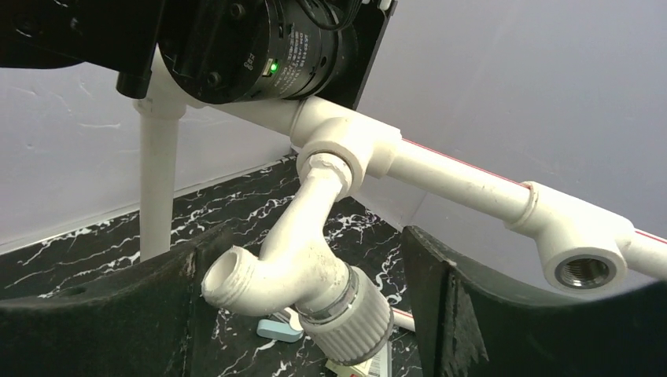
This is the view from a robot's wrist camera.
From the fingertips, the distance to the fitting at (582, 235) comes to 15cm.
